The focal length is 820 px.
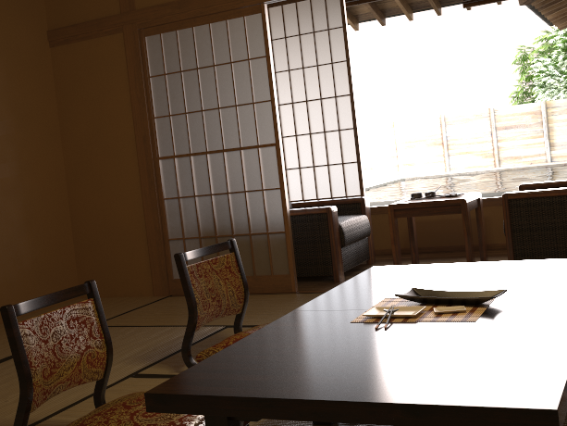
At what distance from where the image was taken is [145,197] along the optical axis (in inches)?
232

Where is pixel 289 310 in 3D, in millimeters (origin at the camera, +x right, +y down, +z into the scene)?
(30, 580, 4919)

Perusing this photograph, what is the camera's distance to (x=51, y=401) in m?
3.42

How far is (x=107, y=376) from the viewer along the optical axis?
119 inches

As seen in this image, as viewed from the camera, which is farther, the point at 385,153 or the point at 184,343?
the point at 385,153

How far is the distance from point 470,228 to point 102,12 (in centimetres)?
302

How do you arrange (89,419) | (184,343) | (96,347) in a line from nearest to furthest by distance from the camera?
(89,419), (96,347), (184,343)

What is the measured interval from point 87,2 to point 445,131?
7894mm

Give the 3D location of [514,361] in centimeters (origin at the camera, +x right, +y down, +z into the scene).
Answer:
(57, 36, 209)

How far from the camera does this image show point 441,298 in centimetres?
283

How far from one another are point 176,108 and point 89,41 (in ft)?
12.0

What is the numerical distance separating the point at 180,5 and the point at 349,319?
11.4 feet

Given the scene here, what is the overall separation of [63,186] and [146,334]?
199cm

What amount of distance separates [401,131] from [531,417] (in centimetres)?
1154

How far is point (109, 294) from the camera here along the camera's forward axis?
614 cm

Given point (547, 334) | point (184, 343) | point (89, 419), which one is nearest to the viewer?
point (547, 334)

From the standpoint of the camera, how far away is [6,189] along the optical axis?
5584 mm

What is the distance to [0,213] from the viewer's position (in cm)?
551

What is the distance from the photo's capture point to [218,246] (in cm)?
392

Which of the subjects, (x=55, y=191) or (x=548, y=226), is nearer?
(x=548, y=226)

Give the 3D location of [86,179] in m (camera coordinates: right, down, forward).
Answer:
(-1.49, -0.25, 6.11)

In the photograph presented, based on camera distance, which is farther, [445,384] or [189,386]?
[189,386]

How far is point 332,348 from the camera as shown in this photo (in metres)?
2.39
